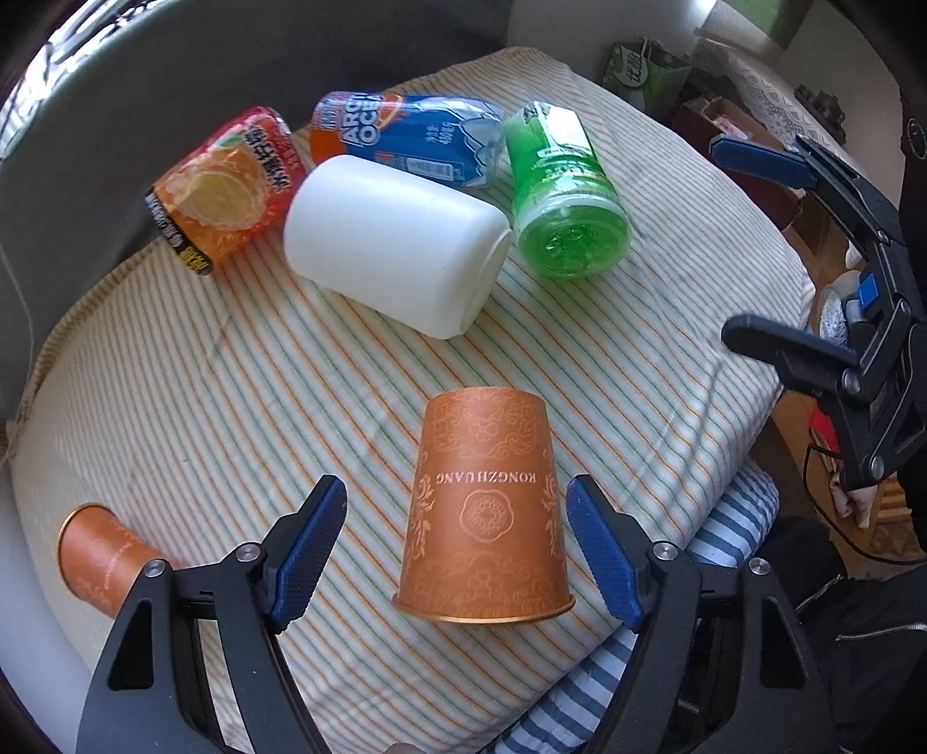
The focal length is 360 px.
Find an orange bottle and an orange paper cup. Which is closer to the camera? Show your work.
Orange bottle: at (226, 185), depth ≈ 15.0 cm
Orange paper cup: at (486, 511), depth ≈ 11.2 cm
Compare the depths: 11.2 < 15.0
Closer: orange paper cup
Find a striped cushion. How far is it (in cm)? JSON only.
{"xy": [203, 406], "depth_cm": 18.3}
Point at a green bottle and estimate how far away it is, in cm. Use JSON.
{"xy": [565, 196], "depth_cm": 15.3}
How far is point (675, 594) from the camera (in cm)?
5.6
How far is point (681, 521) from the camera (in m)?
0.169
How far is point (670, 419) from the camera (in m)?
0.188
